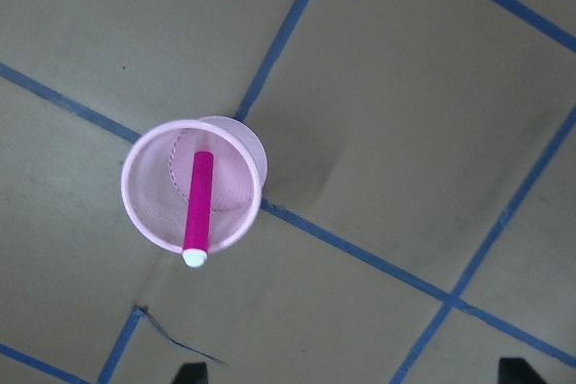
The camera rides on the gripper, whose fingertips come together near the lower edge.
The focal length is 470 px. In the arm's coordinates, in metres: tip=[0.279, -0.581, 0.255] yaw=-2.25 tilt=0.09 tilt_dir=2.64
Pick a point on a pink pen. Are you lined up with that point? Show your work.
Pink pen: at (197, 225)
Going straight down, the gripper lands at: (324, 214)
Offset right in the image ≈ -0.086 m
Offset up in the image ≈ 0.016 m, after correcting for the viewing angle (in raw pixels, the point is below the landing spot)
Image right, in the arm's axes = (cos(yaw), sin(yaw)) = (cos(-2.25), sin(-2.25)) = (-0.628, -0.778)
Image up, in the arm's axes = (-sin(yaw), cos(yaw)) = (0.778, -0.628)
Move = offset right × image right + offset up × image up = -0.086 × (-0.628, -0.778) + 0.016 × (0.778, -0.628) = (0.066, 0.057) m
Goal = tip + move = (0.279, -0.581) + (0.066, 0.057) = (0.345, -0.524) m
Distance to move = √(0.066² + 0.057²) = 0.087 m
Lined up (within 0.02 m)? 0.087 ≥ 0.02, so no
